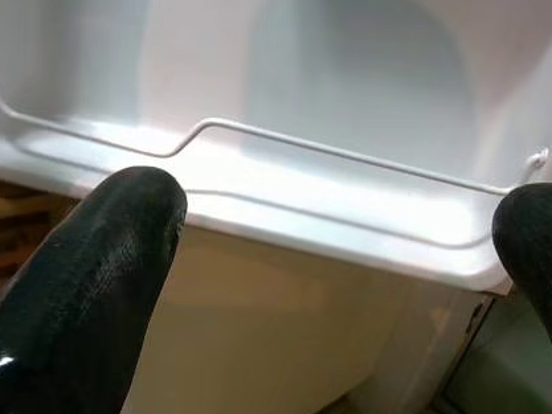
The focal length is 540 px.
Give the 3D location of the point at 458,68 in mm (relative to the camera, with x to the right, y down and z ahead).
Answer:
(99, -75, 278)

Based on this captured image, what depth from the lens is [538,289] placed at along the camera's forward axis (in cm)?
8.5

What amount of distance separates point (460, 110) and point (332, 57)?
76 mm

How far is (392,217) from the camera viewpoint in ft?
0.928

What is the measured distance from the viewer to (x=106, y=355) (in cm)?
7.0

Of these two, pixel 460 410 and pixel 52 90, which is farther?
pixel 460 410

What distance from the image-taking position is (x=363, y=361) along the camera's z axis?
3.033 ft

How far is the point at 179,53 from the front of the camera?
0.961 feet

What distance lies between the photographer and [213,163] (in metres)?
0.295

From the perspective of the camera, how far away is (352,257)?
271 millimetres

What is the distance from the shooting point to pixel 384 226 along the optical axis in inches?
10.94

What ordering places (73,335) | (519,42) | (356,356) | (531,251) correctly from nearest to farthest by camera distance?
(73,335)
(531,251)
(519,42)
(356,356)

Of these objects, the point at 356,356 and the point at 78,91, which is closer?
the point at 78,91

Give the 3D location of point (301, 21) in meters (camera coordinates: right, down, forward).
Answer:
(0.014, -0.100, 0.282)

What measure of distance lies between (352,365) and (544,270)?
863 millimetres

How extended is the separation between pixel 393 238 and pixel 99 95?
7.05 inches

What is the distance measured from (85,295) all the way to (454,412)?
1.153 meters

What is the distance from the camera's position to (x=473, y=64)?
275 mm

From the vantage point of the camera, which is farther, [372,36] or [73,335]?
[372,36]

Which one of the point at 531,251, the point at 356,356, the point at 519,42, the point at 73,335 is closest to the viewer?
the point at 73,335

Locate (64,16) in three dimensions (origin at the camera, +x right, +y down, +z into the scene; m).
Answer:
(-0.109, -0.098, 0.274)

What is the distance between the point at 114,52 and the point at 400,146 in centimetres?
16.7
